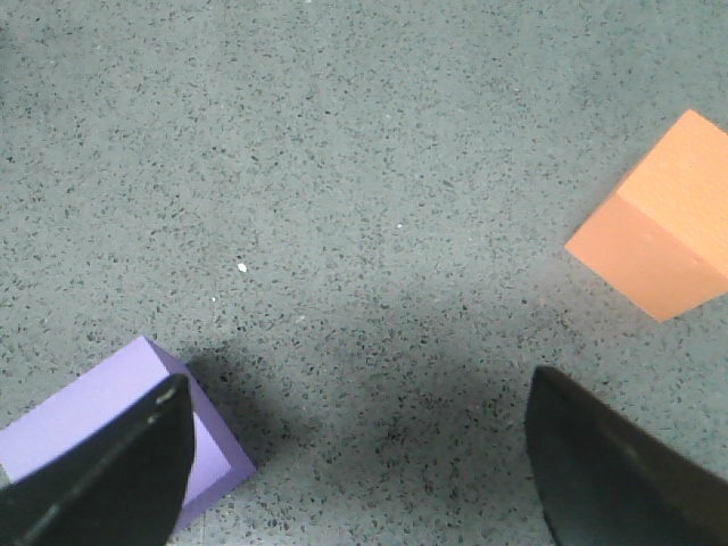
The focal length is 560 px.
Operator: How far is it from the spot at <527, 138> over to the spot at <281, 264> in inches?
Robot: That's roughly 6.1 inches.
Operator: Depth of the spot at <527, 138> from the viewer in inches?
Robot: Maybe 12.5 inches.
Operator: What's the distance to the spot at <88, 288> from the camera position in inches?
Robot: Maybe 10.8 inches.
Operator: Report the point-to-point distance between the spot at <151, 152> and the spot at <380, 259>. Give it in inches.
Robot: I get 5.3 inches.
Operator: For this image, determine the depth of the spot at <380, 259>. Give it in inches.
Robot: Looks like 11.3 inches.
Operator: please estimate depth for the spot at <131, 329>
Give it in inches.
Robot: 10.6 inches, roughly.
Operator: Can you tell how far the spot at <281, 264> is from the camera in inches?
Robot: About 11.2 inches from the camera.
